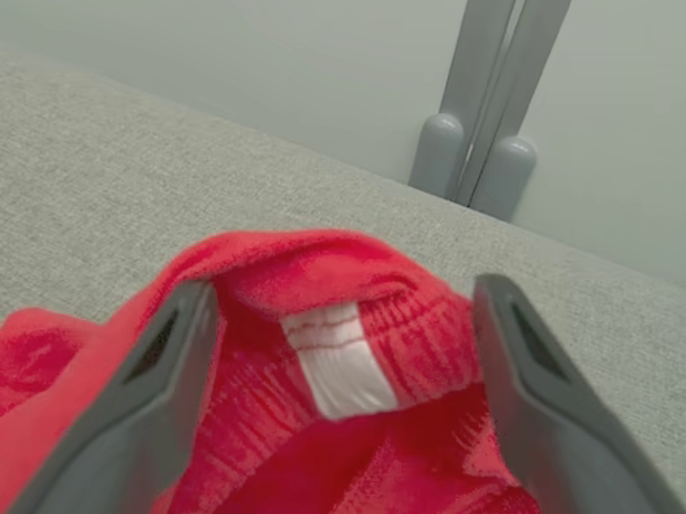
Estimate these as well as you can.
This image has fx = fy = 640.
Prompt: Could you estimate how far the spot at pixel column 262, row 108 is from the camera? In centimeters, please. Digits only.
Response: 67.1

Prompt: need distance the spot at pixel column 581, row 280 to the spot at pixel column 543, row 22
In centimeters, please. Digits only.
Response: 28.7

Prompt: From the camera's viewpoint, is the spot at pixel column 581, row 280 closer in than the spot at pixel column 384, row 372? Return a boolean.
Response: false

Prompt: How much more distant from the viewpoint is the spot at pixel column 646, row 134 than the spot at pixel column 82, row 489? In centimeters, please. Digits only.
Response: 46.1

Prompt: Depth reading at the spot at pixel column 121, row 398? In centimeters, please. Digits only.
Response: 8.0

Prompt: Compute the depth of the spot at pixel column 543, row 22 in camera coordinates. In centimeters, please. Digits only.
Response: 50.4

